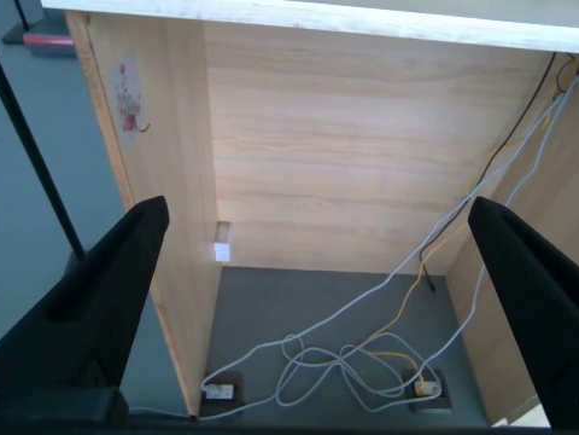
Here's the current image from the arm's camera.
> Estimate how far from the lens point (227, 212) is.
116.6 cm.
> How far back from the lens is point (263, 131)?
98.3 cm.
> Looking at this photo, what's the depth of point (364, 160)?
105.0 cm.
